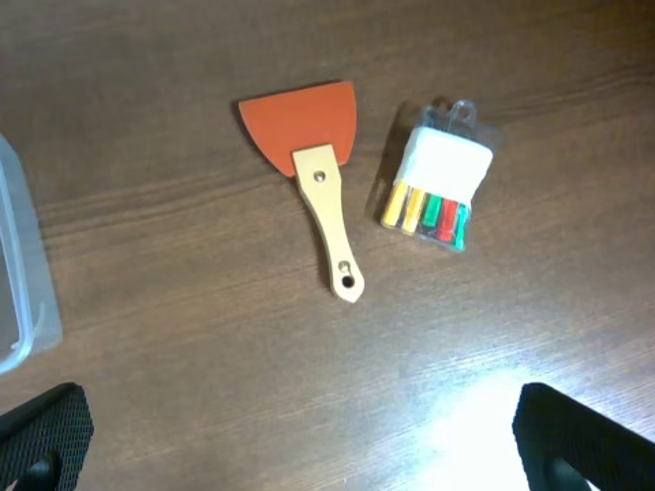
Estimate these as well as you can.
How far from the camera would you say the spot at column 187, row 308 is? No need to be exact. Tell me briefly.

Somewhere near 344mm.

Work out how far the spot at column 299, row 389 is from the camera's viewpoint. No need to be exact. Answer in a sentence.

The spot at column 299, row 389 sits about 349mm away.

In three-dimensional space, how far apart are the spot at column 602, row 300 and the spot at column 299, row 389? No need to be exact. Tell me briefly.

Estimated: 275mm.

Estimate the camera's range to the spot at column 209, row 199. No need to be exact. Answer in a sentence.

The camera is 361mm from the spot at column 209, row 199.

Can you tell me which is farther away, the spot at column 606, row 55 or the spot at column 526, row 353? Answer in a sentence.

The spot at column 606, row 55 is the more distant one.

